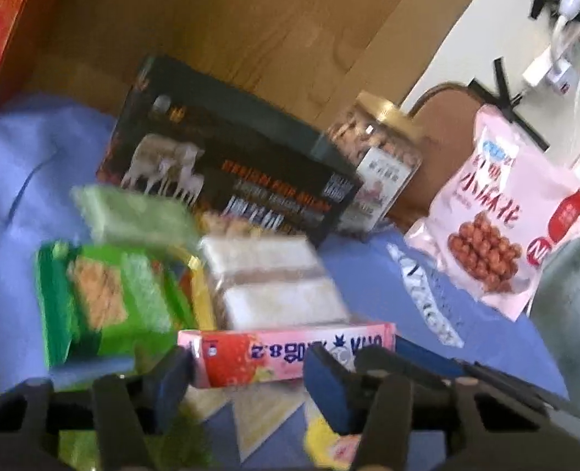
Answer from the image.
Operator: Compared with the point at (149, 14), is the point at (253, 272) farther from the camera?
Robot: no
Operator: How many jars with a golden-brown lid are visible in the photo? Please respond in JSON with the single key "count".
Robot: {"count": 1}
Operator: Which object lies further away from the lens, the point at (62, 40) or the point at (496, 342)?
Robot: point at (496, 342)
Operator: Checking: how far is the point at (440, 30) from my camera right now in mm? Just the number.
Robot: 453
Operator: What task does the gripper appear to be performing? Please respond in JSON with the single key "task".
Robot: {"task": "grasping a pink and white packaged item from among assorted goods"}
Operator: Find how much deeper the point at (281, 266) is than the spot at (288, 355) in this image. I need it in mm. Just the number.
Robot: 75
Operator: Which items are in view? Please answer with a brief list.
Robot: Dark box, lidded jar, assorted packets, pink and white package, black gripper
